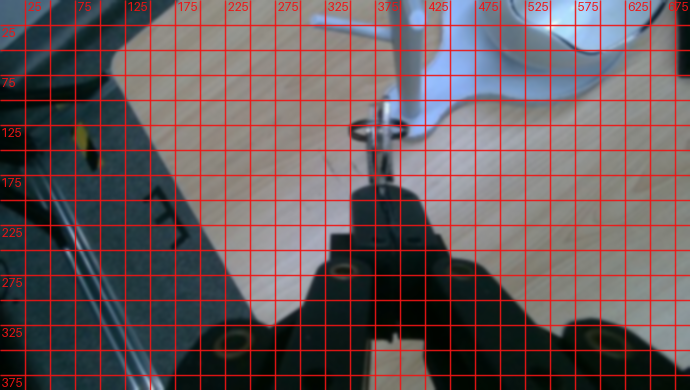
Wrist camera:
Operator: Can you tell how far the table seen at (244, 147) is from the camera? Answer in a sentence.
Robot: The table seen at (244, 147) appears at a camera distance of 37.7 cm.
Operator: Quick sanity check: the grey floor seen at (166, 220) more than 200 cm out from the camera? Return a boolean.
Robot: false
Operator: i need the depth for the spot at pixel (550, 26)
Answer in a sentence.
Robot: The spot at pixel (550, 26) appears at a camera distance of 32.3 cm.
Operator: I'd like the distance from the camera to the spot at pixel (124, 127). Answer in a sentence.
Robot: Looking through the camera, the spot at pixel (124, 127) is about 113.6 cm away.
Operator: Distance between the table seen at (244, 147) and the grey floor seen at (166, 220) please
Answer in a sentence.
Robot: Taking depth into account, the table seen at (244, 147) and the grey floor seen at (166, 220) are 81.6 cm apart.
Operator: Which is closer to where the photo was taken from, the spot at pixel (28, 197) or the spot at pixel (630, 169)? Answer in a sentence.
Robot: Between the spot at pixel (630, 169) and the spot at pixel (28, 197), the nearer to the camera turns out to be the spot at pixel (630, 169).
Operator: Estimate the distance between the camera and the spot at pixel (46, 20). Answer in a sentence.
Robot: Along the camera's viewing axis, the spot at pixel (46, 20) is 115.2 cm out.
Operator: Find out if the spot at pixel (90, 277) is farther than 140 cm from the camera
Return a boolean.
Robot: false
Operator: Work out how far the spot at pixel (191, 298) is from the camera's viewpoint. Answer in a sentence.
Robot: The estimated depth of the spot at pixel (191, 298) from the camera is 101.2 cm.
